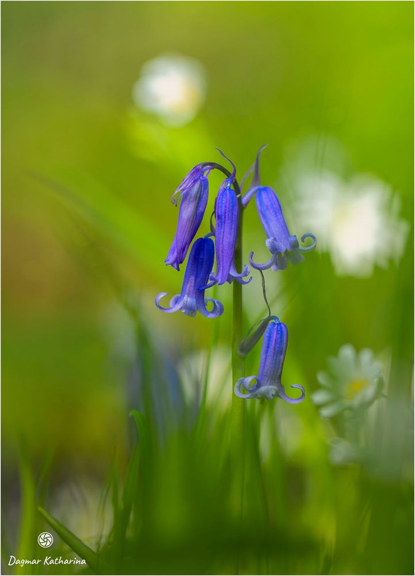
The 3D distance between the drooping flower bell at 226,234 and the green flower stem at 236,360 comes to 2.4cm.
Measured across, the green flower stem at 236,360 comes to 0.2cm.
From one end to the other, the drooping flower bell at 226,234 is roughly 2.3cm.
